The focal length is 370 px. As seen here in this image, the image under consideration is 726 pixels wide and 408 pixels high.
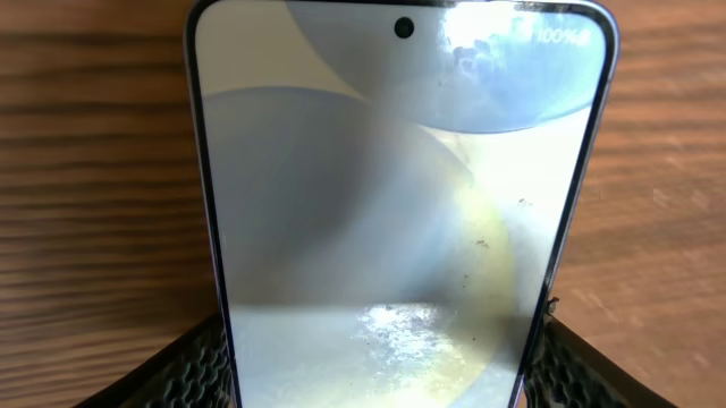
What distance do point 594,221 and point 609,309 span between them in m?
0.034

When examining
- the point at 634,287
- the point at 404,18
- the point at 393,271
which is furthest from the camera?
the point at 634,287

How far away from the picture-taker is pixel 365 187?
75 millimetres

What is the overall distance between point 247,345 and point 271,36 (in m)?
0.070

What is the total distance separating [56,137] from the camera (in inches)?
2.91

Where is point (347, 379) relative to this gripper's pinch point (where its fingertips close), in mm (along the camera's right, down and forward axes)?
(-3, 12, 1)

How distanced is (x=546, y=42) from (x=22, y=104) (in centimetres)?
9.9

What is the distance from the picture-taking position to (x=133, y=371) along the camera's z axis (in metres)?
0.070

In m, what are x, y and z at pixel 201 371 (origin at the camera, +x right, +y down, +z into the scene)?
(-0.041, 0.042, 0.092)

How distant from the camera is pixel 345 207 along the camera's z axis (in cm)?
7.7

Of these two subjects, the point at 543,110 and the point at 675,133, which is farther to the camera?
the point at 675,133

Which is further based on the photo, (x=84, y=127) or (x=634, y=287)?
(x=634, y=287)

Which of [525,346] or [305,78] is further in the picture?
[525,346]

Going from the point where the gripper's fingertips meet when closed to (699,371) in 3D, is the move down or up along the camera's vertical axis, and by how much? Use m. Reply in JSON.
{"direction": "down", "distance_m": 0.026}

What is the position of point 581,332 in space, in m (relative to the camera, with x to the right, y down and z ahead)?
(0.069, 0.041, 0.116)

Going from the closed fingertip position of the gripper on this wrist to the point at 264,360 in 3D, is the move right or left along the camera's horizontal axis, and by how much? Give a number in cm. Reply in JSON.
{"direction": "left", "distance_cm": 2.4}

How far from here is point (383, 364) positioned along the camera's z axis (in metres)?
0.094

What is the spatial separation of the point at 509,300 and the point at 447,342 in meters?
0.019

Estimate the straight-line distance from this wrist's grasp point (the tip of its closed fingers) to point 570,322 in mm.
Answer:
67

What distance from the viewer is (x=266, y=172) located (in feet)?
0.243

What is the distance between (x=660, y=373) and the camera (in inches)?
5.09

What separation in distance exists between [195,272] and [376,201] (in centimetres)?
4.9

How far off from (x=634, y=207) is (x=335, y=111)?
86 mm

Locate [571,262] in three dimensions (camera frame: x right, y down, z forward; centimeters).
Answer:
(5.9, 1.6, 10.4)

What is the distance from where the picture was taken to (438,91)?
68 mm

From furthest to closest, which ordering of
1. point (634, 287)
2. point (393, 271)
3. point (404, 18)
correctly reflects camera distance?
1. point (634, 287)
2. point (393, 271)
3. point (404, 18)

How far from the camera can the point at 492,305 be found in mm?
86
